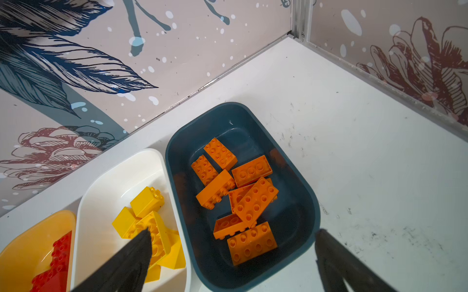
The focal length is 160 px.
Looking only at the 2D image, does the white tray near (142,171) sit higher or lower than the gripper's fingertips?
higher
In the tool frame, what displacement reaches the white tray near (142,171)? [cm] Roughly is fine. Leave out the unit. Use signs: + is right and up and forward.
(-18, -10, 21)
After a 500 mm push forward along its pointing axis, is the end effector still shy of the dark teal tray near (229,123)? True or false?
false
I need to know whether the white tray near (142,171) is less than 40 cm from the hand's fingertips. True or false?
true
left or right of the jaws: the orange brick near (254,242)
right
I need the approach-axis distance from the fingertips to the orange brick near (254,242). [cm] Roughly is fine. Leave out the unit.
8
